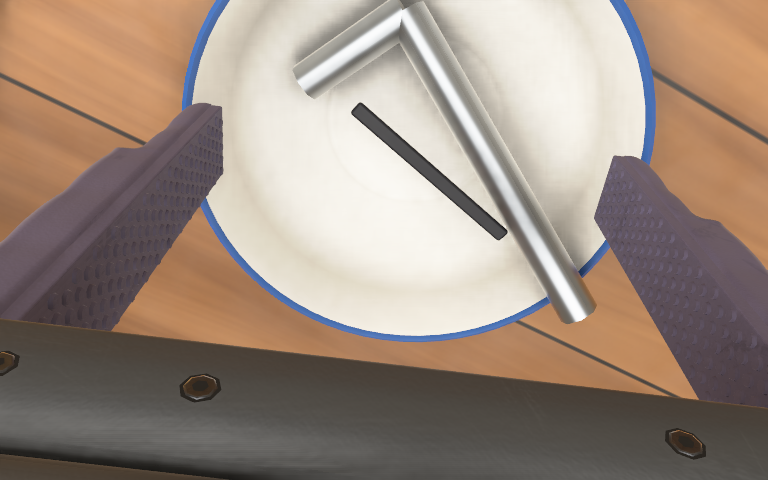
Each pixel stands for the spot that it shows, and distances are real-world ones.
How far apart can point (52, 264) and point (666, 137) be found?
0.259 meters

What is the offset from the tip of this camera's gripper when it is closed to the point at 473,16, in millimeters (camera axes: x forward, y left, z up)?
(40, -26, 64)

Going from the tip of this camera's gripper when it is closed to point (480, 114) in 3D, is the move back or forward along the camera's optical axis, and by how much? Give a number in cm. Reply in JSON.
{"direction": "forward", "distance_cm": 3.1}

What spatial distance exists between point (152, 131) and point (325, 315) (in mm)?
120

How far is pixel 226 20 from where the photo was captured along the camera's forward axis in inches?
8.62

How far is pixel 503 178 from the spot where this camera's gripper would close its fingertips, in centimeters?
4.9

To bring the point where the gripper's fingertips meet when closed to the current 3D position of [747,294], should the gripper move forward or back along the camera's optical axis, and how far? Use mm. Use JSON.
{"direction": "back", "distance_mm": 78}

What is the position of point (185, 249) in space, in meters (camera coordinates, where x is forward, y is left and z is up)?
(0.320, 0.104, -0.005)

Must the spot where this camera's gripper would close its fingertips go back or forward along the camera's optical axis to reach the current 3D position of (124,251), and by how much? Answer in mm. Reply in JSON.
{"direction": "back", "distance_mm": 73}

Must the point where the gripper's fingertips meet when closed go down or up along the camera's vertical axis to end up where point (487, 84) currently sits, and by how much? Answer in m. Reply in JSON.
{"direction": "up", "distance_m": 0.041}

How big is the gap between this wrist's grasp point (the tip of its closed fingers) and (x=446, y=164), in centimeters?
7.9

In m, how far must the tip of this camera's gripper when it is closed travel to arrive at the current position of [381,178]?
0.082

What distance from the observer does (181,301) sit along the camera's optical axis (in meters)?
0.336

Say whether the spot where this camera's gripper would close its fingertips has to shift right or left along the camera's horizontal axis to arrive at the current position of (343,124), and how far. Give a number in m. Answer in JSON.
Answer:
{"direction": "left", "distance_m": 0.028}

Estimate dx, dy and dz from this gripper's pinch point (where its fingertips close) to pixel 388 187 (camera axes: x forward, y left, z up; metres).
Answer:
(0.083, 0.008, -0.001)

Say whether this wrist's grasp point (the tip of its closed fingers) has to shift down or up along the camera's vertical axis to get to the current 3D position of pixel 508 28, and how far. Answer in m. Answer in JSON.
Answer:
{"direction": "up", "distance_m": 0.060}

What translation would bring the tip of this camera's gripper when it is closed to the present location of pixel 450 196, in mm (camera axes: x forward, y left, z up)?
(34, -16, -9)

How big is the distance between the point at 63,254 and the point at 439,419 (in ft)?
0.263

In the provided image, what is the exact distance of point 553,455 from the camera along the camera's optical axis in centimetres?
7.0

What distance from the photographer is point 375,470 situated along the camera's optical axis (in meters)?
0.065
